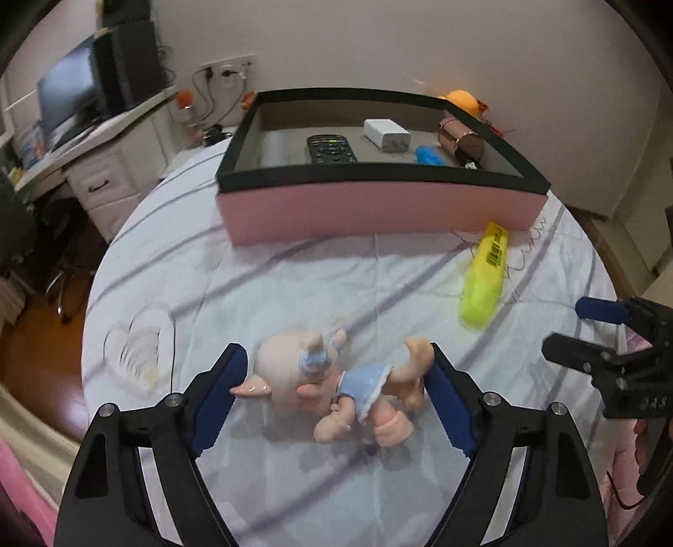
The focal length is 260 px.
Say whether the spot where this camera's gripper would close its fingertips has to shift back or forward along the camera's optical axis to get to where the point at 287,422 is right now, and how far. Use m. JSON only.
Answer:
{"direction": "back", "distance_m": 0.020}

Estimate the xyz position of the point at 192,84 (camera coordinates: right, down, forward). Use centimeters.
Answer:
(-60.2, -83.9, 77.5)

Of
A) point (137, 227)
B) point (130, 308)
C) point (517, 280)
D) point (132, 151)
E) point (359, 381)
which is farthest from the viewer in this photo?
point (132, 151)

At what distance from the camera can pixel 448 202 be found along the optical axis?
17.3 cm

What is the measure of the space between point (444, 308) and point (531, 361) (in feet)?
0.243

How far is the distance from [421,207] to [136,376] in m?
0.220

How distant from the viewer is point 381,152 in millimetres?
266

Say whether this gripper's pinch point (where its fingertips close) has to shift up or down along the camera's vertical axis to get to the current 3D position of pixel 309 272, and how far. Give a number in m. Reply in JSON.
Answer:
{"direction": "up", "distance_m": 0.038}

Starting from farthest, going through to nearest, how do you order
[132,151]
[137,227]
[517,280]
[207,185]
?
[132,151]
[207,185]
[137,227]
[517,280]

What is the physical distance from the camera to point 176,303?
0.480 feet

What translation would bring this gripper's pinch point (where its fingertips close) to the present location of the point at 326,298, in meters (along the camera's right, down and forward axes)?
(-0.002, -0.022, 0.024)

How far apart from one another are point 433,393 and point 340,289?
0.086m

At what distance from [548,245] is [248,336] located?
279mm

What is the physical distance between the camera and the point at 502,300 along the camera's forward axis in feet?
0.510

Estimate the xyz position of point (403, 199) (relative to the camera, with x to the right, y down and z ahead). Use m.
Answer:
(0.050, -0.053, 0.168)

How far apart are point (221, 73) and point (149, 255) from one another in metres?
1.073

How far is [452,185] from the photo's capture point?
160mm

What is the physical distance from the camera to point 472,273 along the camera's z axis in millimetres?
157

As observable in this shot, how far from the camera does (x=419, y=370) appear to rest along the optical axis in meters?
0.092

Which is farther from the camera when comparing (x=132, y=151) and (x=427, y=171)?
(x=132, y=151)

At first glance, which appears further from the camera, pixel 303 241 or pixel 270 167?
pixel 303 241

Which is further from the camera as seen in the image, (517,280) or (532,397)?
(517,280)

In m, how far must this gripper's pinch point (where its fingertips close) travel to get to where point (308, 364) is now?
0.038

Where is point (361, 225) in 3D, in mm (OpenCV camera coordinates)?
(22, -37, 182)

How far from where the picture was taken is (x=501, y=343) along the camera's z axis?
0.136 m

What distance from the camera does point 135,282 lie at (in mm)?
154
